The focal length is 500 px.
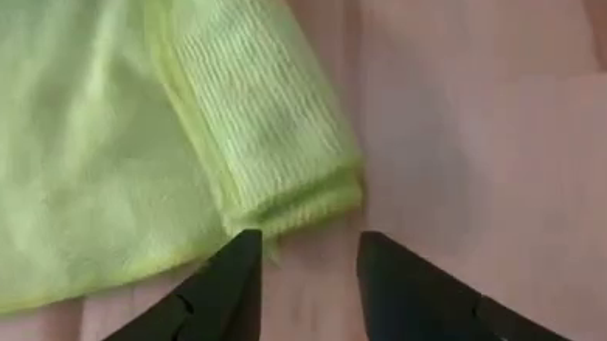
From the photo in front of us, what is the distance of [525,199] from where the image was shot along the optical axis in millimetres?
140

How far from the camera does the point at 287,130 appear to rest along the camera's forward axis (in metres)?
0.132

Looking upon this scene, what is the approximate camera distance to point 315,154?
131 millimetres

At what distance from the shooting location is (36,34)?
0.171m

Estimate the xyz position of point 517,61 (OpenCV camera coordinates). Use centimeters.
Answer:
(6.1, -3.1, 14.7)

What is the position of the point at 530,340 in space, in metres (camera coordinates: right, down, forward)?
(0.028, 0.021, 0.064)

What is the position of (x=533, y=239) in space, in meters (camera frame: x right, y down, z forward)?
(0.061, 0.018, 0.137)

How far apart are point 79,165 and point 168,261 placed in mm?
45

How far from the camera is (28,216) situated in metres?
0.160

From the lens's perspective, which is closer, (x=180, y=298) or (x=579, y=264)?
(x=180, y=298)

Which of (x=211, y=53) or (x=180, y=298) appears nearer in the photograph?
(x=180, y=298)

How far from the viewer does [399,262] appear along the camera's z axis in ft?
0.291

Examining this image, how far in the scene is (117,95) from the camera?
161 mm

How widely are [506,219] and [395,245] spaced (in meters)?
0.056

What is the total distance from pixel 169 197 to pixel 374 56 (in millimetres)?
76

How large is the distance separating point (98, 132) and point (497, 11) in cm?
12.9

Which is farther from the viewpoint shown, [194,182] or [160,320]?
[194,182]

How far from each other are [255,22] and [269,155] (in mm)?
37

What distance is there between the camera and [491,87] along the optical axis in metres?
0.146

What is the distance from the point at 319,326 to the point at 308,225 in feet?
0.094

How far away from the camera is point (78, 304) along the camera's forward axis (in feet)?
0.509
